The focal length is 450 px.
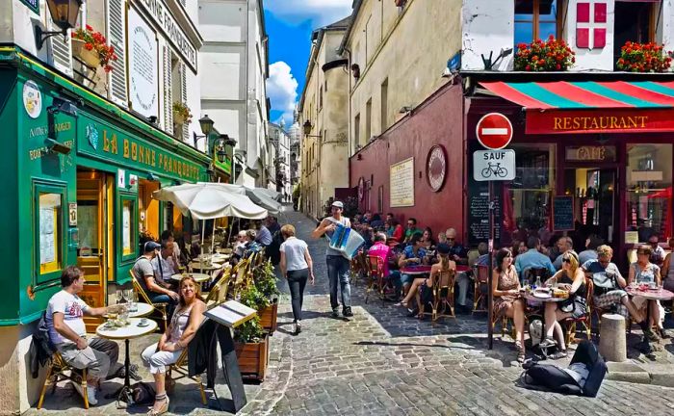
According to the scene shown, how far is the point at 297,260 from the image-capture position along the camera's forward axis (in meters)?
6.68

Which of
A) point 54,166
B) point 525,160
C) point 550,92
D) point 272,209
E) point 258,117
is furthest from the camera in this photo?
point 258,117

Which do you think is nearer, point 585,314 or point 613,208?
point 585,314

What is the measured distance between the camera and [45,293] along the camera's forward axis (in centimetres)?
466

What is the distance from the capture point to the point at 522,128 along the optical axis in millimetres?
8523

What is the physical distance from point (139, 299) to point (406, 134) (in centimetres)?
838

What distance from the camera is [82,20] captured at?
21.6 feet

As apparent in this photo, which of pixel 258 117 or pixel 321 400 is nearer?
pixel 321 400

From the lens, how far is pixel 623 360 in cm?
536

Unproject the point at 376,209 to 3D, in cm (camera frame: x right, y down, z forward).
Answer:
(155, 6, 1739)

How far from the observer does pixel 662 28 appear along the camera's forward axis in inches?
336

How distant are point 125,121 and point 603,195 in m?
9.13

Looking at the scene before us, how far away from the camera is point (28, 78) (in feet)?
14.6

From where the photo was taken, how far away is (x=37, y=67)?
180 inches

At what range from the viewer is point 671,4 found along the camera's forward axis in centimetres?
853

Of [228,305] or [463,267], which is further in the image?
[463,267]

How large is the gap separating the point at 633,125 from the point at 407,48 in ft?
22.8

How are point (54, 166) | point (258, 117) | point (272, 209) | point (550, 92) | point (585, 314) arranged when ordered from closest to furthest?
point (54, 166)
point (585, 314)
point (550, 92)
point (272, 209)
point (258, 117)

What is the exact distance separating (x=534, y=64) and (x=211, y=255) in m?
7.63

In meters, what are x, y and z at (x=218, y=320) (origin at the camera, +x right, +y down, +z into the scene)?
(-1.09, 1.03, 4.11)

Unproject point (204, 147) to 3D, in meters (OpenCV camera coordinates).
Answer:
(-4.56, -2.07, 15.50)

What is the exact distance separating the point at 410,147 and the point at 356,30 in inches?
451

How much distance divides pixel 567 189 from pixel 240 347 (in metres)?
7.16
